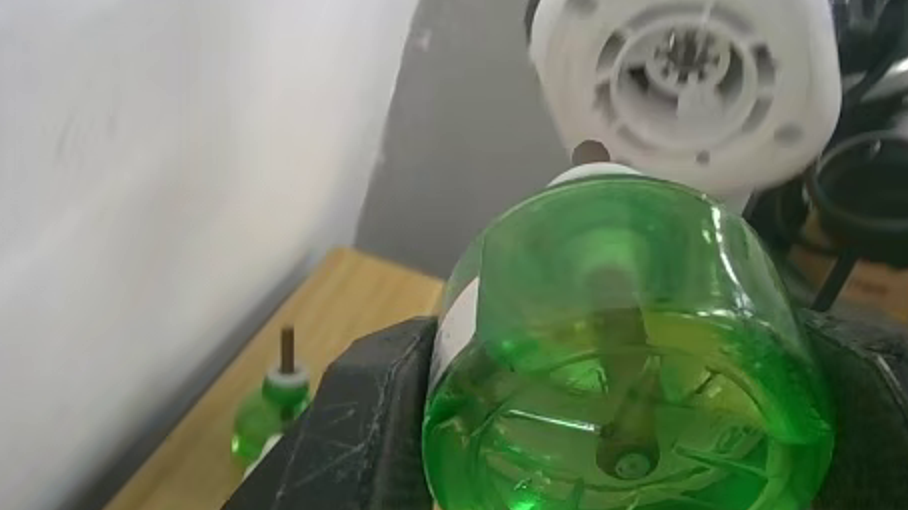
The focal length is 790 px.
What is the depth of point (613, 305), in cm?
7.7
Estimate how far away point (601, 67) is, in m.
0.14
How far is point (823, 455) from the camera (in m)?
0.08
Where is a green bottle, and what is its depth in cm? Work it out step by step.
Location: (627, 407)
Opposite edges: (435, 350), (830, 408)
Span in the image = sqrt((830 - 435)^2 + (408 - 350)^2) = 399 px
Actual span: about 4.1 cm
Depth = focal length * actual span / span in the image = 790 * 4.1 / 399 = 8.1 cm
